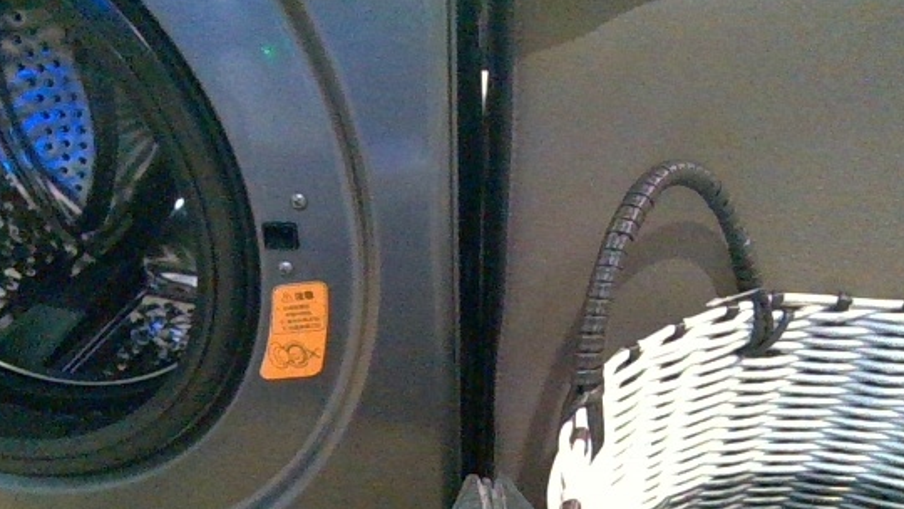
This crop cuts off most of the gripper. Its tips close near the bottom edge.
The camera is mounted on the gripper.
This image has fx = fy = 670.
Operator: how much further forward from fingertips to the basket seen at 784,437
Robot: 0.231 m
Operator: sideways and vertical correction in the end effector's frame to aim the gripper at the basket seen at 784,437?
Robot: right: 0.206 m, then down: 0.171 m
